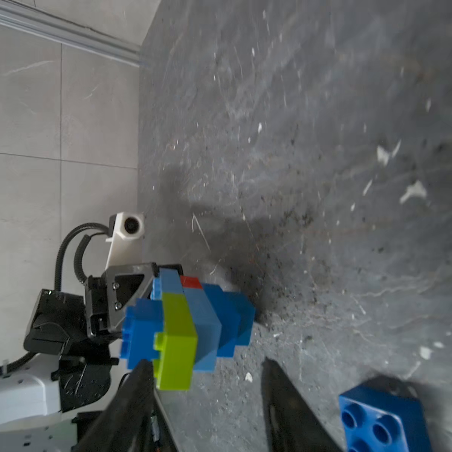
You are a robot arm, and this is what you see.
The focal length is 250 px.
What is the depth value of the blue brick near (204, 316)?
A. 0.488 m
B. 0.283 m
C. 0.164 m
D. 0.095 m
C. 0.164 m
For alignment with the small red block near (194, 283), would you move the gripper left or right?
A. left
B. right
A. left
please estimate depth for the small red block near (194, 283)
A. 0.216 m
B. 0.391 m
C. 0.708 m
A. 0.216 m
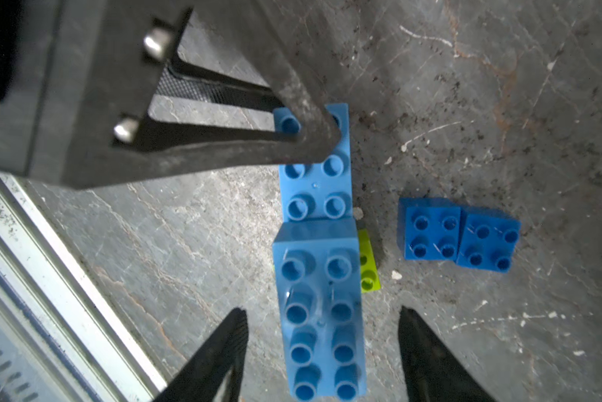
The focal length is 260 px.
What is the depth value of the long blue lego brick near (315, 246)?
A. 0.190 m
B. 0.857 m
C. 0.089 m
D. 0.403 m
C. 0.089 m
For alignment with the lime green brick near (368, 272), would you move the gripper left or right?
A. left
B. right
B. right
please estimate depth for the lime green brick near (368, 272)
A. 0.100 m
B. 0.159 m
C. 0.409 m
D. 0.255 m
B. 0.159 m
